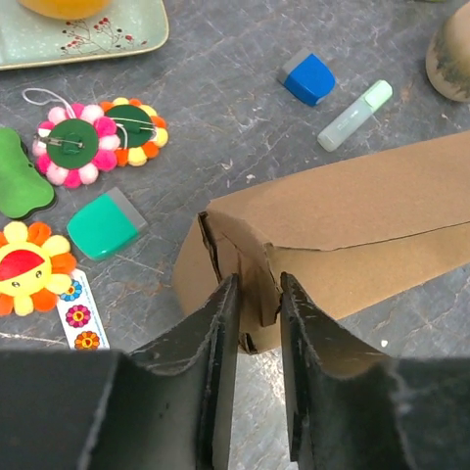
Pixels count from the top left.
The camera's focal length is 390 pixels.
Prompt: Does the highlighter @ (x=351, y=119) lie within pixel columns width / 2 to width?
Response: yes

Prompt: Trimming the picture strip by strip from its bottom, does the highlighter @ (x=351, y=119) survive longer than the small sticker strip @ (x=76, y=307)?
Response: yes

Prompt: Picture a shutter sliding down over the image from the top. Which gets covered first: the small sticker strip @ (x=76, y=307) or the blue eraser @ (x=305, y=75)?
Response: the blue eraser

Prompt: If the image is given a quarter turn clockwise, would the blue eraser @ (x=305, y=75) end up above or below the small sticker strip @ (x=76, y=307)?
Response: below

